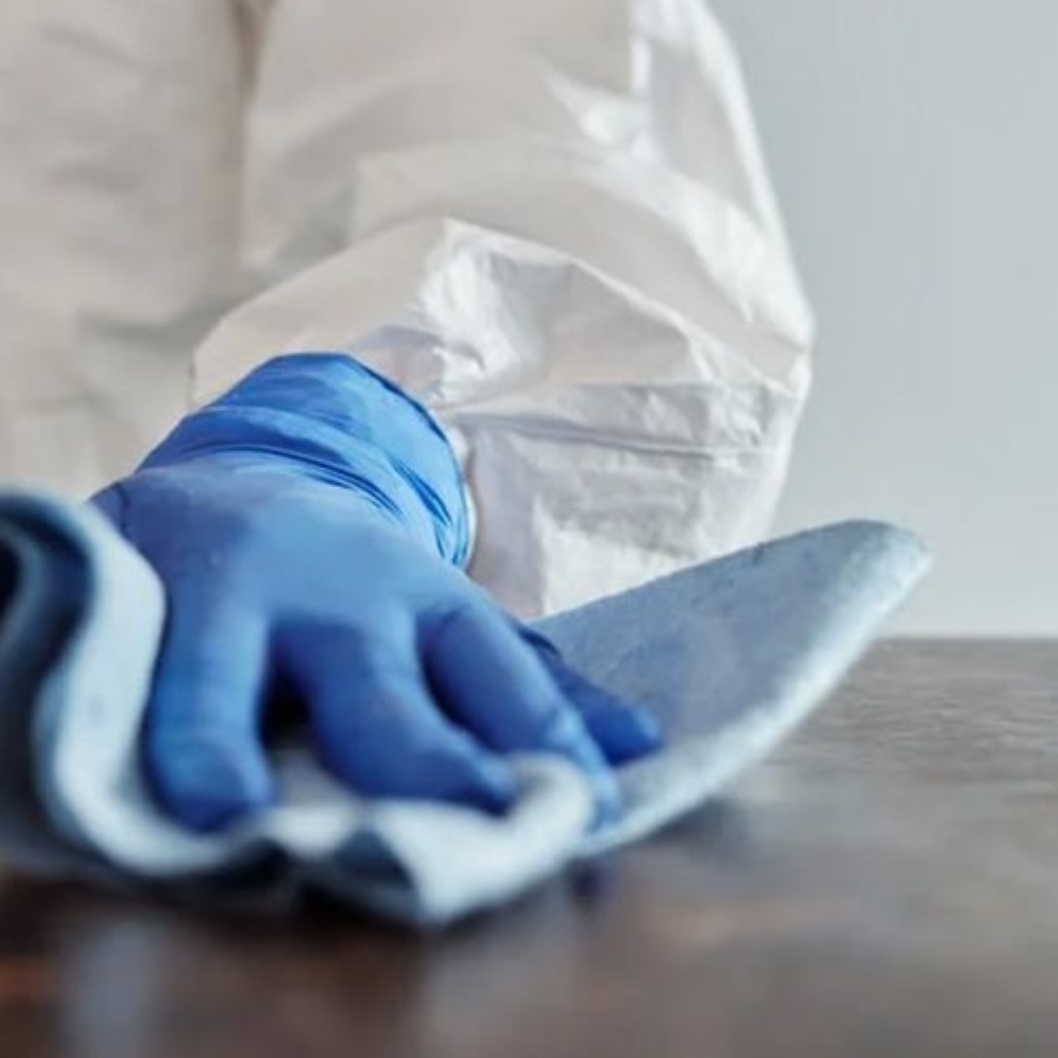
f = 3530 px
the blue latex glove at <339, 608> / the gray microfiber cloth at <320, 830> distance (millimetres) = 136
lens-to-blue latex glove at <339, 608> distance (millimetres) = 1066
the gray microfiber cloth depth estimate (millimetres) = 942
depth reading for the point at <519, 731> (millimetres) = 1029
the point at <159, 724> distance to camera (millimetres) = 996
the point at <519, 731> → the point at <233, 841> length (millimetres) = 112
